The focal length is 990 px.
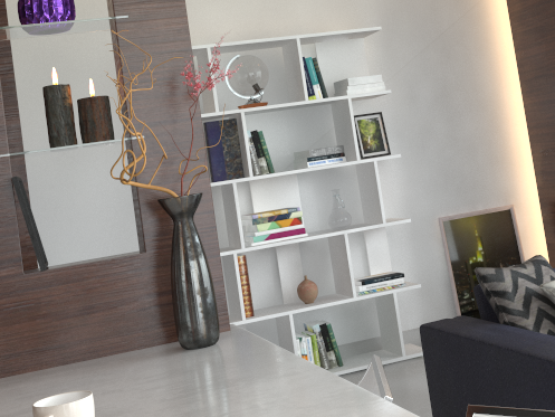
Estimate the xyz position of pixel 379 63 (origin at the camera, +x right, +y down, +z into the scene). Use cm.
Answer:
(59, -85, 572)

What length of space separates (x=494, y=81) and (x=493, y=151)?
1.41 feet

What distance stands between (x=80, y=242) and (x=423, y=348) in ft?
7.55

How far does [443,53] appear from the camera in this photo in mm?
5823

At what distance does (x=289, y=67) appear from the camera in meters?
5.46

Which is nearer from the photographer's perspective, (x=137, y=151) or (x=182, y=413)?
(x=182, y=413)

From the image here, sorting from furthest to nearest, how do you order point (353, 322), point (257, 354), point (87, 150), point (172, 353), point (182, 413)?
point (353, 322), point (87, 150), point (172, 353), point (257, 354), point (182, 413)

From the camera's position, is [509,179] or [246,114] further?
[509,179]

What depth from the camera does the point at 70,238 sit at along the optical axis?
527 cm

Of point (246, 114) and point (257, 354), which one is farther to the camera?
point (246, 114)

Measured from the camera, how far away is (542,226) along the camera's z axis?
599cm

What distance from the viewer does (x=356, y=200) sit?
5681 millimetres

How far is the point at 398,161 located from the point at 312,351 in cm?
121

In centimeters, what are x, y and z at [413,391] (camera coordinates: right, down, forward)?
(64, 85, 474)

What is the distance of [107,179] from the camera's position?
5.32m

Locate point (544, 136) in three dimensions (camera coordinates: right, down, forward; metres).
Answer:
(1.56, -0.41, 5.66)

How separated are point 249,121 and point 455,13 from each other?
1.45m

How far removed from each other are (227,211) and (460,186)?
56.6 inches

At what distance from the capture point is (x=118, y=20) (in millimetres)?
2386

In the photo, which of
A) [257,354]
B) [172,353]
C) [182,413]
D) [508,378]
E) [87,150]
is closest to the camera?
[182,413]

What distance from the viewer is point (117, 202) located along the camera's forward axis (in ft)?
17.5

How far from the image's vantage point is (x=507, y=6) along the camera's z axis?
5.80 m

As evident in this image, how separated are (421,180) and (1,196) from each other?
3.76 meters
